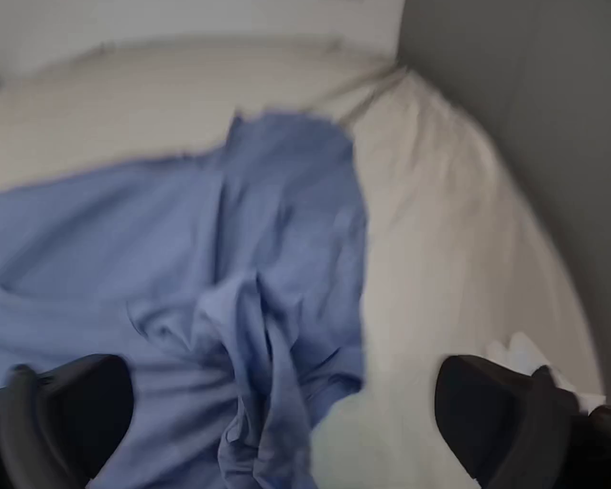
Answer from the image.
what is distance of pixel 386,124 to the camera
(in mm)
436 mm.

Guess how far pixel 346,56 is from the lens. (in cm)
75.9 cm.

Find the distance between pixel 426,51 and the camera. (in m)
0.635 m.

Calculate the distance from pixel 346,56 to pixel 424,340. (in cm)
89.3 cm.

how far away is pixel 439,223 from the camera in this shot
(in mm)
296 mm.

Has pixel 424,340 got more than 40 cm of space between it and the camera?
No.

